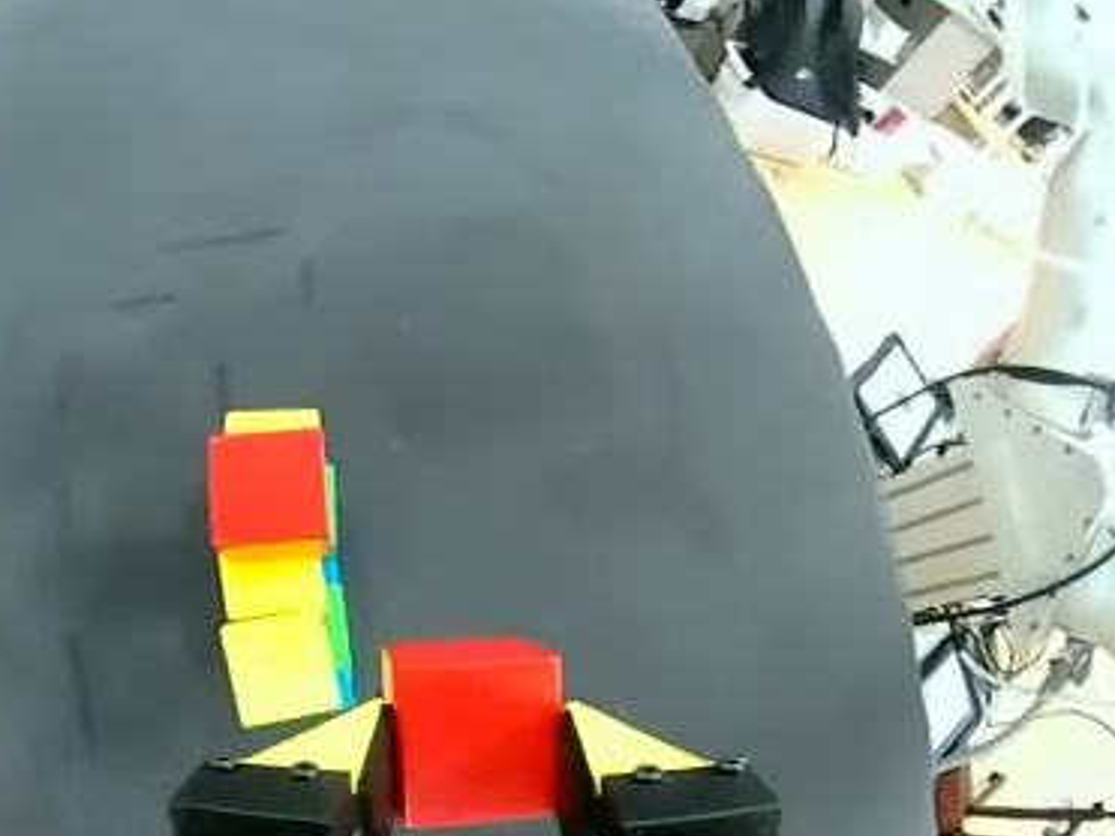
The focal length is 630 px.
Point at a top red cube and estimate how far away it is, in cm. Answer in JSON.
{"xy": [268, 473], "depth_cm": 15.7}
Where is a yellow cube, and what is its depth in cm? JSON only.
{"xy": [274, 654], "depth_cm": 17.1}
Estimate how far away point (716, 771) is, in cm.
8.3
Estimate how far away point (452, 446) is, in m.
0.298
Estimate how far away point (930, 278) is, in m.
1.705
